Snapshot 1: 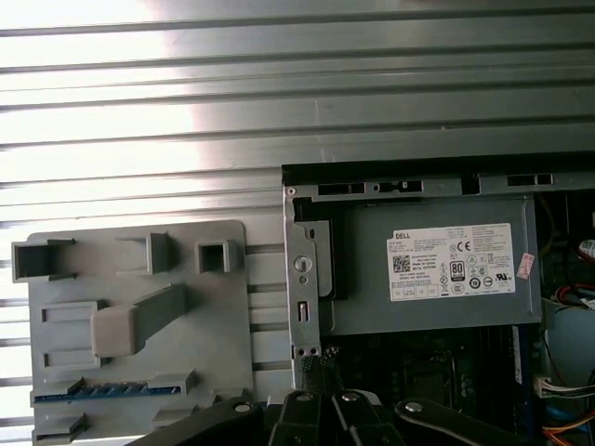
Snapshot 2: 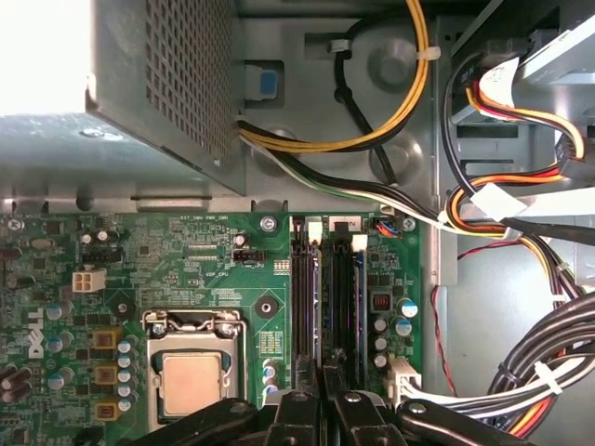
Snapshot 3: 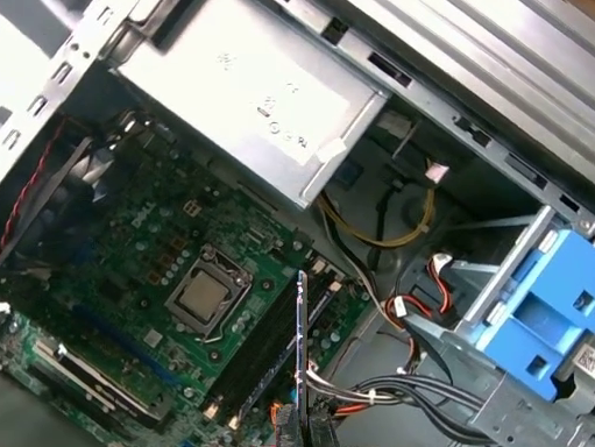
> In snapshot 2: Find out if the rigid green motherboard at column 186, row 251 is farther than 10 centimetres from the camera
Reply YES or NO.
YES
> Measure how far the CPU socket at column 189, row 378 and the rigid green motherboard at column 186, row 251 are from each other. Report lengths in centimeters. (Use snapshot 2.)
It comes to 6.4 centimetres.
